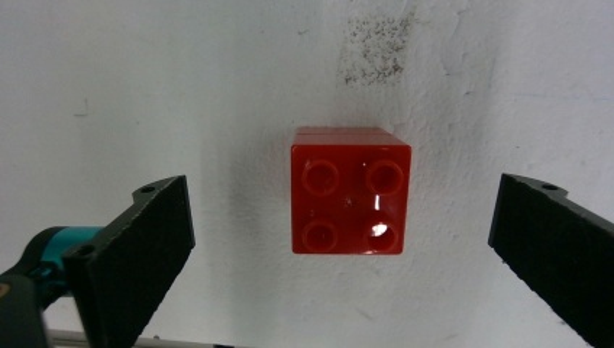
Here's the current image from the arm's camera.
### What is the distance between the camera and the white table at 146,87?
The white table at 146,87 sits about 11.5 centimeters away.

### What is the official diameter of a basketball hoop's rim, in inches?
18 inches

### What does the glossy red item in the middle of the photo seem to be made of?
Plastic

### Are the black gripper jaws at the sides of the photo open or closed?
Open

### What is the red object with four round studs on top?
A toy building block

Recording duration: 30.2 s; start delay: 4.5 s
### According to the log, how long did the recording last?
The recording lasted 30.2 s.

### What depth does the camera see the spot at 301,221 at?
Looks like 8.3 centimeters.

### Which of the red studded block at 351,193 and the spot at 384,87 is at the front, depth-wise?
The closer one is the red studded block at 351,193.

